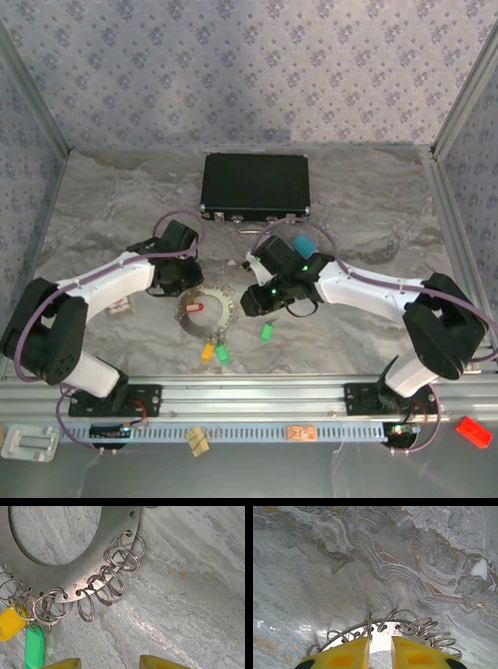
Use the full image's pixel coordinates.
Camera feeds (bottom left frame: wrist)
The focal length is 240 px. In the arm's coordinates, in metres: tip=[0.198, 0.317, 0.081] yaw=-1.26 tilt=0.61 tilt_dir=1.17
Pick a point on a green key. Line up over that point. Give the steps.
Green key: at (34, 647)
Spot straight below the gripper: (159, 627)
Error right in the picture ≈ -0.102 m
Error up in the picture ≈ -0.026 m
Picture right, in the arm's axes = (cos(yaw), sin(yaw)) = (cos(-1.26), sin(-1.26)) = (0.306, -0.952)
Picture up, in the arm's axes = (-sin(yaw), cos(yaw)) = (0.952, 0.306)
Move = error right · picture right + error up · picture up = -0.102 · (0.306, -0.952) + (-0.026) · (0.952, 0.306) = (-0.056, 0.089) m
Goal = tip + move = (0.198, 0.317) + (-0.056, 0.089) = (0.142, 0.406) m
Distance to move = √((-0.056)² + 0.089²) = 0.105 m
Lined up before the move (within 0.02 m)? 0.105 ≥ 0.02, so no
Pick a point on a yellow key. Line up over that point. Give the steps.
Yellow key: at (8, 625)
Spot straight below the gripper: (159, 627)
Error right in the picture ≈ -0.130 m
Error up in the picture ≈ -0.011 m
Picture right, in the arm's axes = (cos(yaw), sin(yaw)) = (cos(-1.26), sin(-1.26)) = (0.306, -0.952)
Picture up, in the arm's axes = (-sin(yaw), cos(yaw)) = (0.952, 0.306)
Move = error right · picture right + error up · picture up = -0.130 · (0.306, -0.952) + (-0.011) · (0.952, 0.306) = (-0.050, 0.120) m
Goal = tip + move = (0.198, 0.317) + (-0.050, 0.120) = (0.148, 0.437) m
Distance to move = √((-0.050)² + 0.120²) = 0.130 m
Lined up before the move (within 0.02 m)? 0.130 ≥ 0.02, so no
